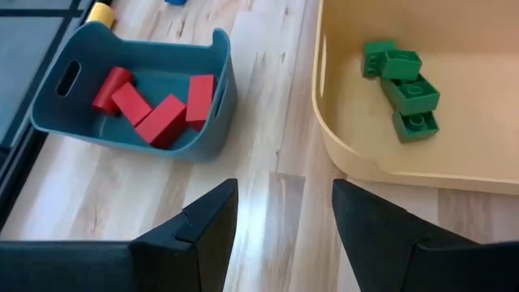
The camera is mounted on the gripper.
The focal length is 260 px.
1. Suppose the image were accidentally flipped left-to-right. On which side of centre would the yellow cylindrical block located at <101, 13> then be, left or right?
right
2. Swinging the camera left or right: which one points it more away from the yellow cylindrical block located at <101, 13>?
right
